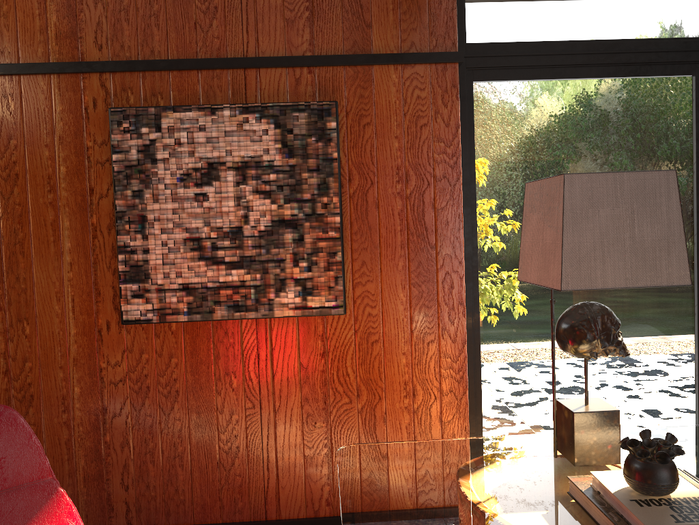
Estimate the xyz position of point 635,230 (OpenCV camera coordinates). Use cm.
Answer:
(67, -7, 142)

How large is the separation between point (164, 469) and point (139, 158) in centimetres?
129

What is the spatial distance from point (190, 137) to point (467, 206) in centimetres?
119

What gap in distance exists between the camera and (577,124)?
263 centimetres

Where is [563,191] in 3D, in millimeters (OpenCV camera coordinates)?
(502, -166, 1420)

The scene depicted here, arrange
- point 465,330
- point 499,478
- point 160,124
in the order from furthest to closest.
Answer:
1. point 465,330
2. point 160,124
3. point 499,478

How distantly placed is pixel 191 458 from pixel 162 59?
164 centimetres

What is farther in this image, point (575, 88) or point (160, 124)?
point (575, 88)

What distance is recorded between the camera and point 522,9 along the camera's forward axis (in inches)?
102

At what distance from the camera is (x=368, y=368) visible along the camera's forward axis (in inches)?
101

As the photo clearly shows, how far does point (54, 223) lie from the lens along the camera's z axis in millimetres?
2471

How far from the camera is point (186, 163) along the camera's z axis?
242 cm

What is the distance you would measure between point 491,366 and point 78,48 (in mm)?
2178

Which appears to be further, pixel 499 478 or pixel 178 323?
pixel 178 323

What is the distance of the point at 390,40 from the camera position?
2.50 m

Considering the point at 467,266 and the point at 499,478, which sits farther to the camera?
the point at 467,266

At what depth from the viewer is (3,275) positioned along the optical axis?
2.47 meters

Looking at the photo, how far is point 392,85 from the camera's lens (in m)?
2.51

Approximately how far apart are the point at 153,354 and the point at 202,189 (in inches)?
28.2

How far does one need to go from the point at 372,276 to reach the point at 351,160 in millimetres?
492

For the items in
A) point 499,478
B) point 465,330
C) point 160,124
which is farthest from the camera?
point 465,330

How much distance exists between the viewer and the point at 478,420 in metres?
2.67

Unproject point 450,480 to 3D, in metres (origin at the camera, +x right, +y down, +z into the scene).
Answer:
(0.25, 0.53, 1.48)
